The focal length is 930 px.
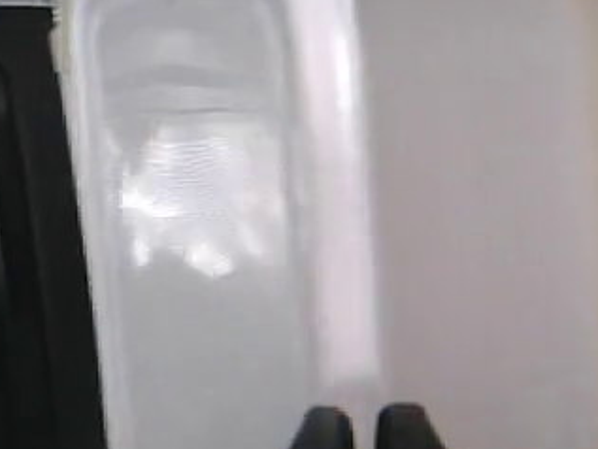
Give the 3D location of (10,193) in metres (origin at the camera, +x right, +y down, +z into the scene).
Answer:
(-0.127, -0.014, 0.421)

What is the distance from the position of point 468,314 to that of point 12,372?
0.923 feet

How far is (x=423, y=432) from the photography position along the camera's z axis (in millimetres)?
107

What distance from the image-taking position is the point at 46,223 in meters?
0.425

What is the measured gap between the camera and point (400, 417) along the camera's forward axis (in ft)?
0.369

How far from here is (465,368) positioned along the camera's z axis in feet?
0.683

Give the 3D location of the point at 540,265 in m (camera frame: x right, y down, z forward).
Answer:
(0.050, 0.008, 0.188)

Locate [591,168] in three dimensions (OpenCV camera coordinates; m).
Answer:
(0.056, -0.011, 0.174)

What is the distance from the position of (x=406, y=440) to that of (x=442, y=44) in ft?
0.395

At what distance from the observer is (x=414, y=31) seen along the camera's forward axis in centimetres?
21.1

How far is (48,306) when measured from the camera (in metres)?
0.427

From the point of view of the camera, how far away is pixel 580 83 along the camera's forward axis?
174 millimetres

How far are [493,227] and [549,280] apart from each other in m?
0.018

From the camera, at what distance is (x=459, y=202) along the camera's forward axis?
0.204 meters

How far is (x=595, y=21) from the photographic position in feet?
0.553
